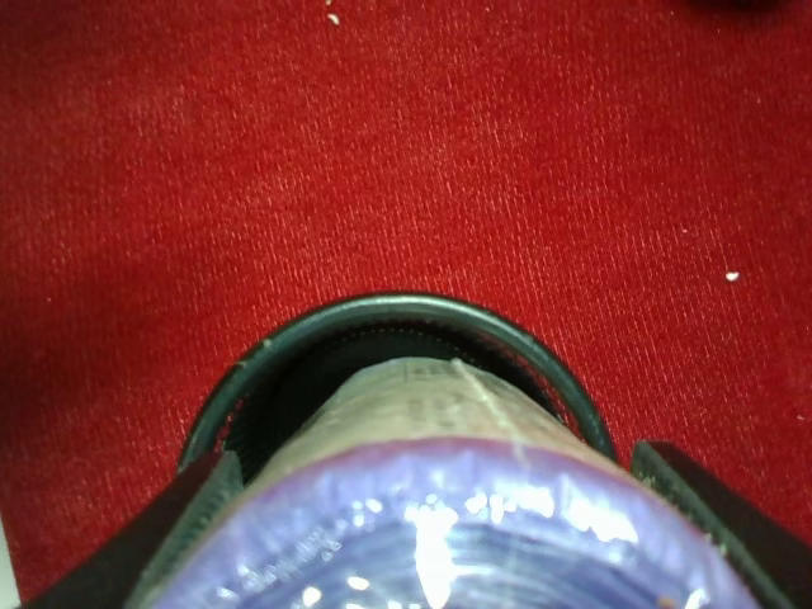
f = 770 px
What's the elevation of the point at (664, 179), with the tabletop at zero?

It's 0.000 metres up.

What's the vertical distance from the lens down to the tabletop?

The camera is at 0.248 metres.

